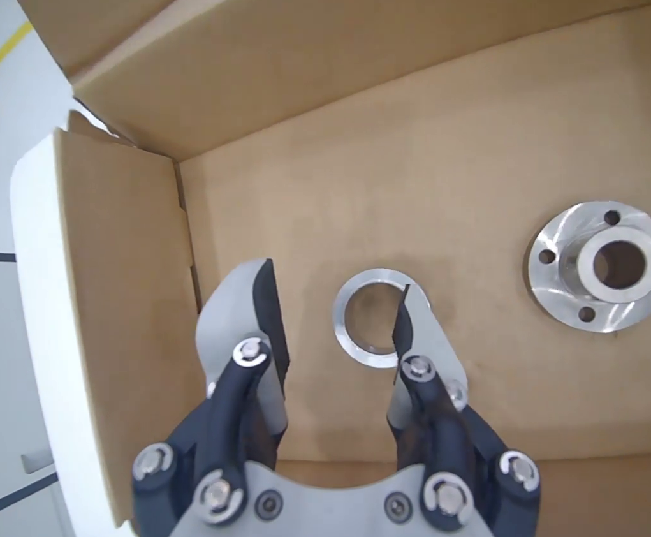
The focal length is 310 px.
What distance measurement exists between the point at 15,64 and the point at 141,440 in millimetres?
2096

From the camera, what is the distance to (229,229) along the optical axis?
19.6 cm

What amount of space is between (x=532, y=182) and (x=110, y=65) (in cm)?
21.2

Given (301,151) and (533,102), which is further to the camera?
(301,151)

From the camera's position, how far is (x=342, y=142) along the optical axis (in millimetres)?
174

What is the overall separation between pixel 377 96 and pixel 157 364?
190mm

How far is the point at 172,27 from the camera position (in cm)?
13.7

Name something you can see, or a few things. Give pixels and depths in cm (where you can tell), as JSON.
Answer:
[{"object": "metal ring", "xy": [369, 355]}, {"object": "flange", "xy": [637, 308], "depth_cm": 11.7}]

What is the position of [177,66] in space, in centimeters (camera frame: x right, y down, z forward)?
(-7.3, -9.9, 15.3)

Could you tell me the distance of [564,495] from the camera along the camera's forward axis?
0.11 m

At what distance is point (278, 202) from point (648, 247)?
172mm

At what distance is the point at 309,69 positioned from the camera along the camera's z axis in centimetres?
15.8

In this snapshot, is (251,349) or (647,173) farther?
(647,173)

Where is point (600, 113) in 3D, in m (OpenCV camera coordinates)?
(0.124, -0.071, 0.131)

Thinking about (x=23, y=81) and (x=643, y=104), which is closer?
(x=643, y=104)

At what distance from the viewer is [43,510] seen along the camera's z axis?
1.426 feet

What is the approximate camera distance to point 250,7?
131 mm

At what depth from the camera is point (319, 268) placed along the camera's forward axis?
0.17 metres
